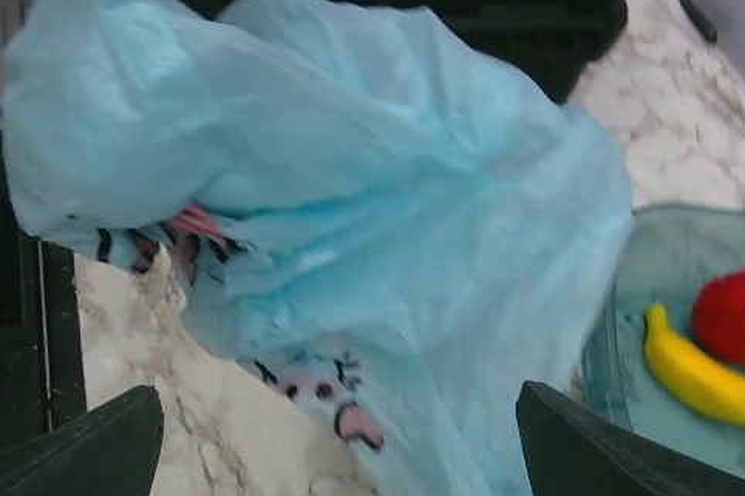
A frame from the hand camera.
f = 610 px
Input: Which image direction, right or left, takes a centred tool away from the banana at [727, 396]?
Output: Left.
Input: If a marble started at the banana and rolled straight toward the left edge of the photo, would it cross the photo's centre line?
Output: Yes.
